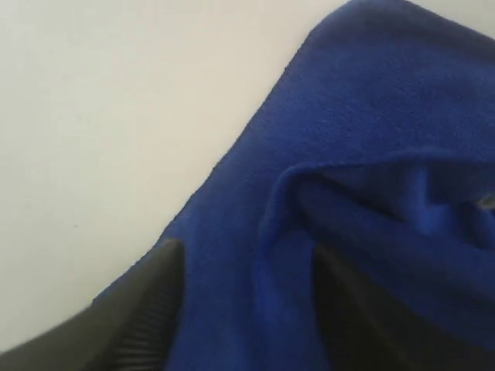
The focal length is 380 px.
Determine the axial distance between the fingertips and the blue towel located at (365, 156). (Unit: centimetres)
~9 centimetres
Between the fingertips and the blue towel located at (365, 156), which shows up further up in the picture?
the blue towel located at (365, 156)
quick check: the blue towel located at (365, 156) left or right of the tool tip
right
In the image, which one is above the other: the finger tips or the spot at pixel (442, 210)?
the spot at pixel (442, 210)
